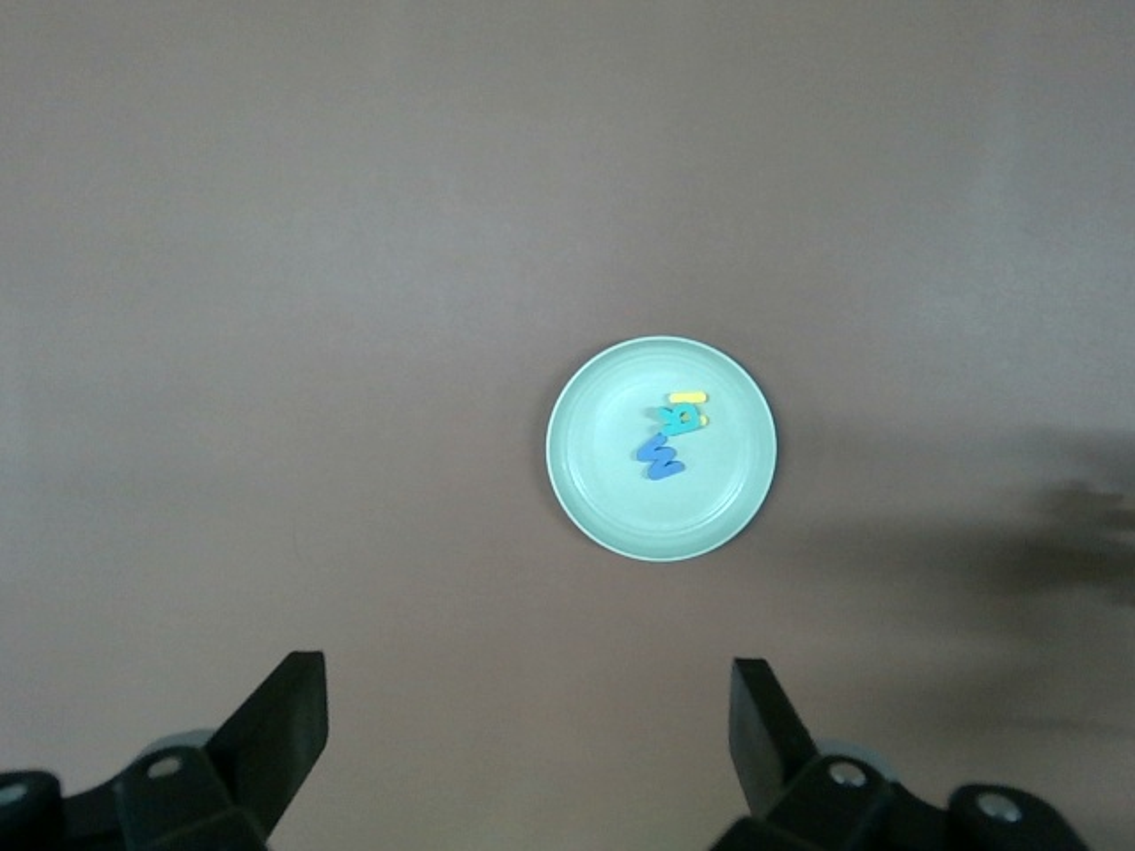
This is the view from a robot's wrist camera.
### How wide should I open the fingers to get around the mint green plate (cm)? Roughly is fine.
~20 cm

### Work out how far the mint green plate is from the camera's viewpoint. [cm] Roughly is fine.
~62 cm

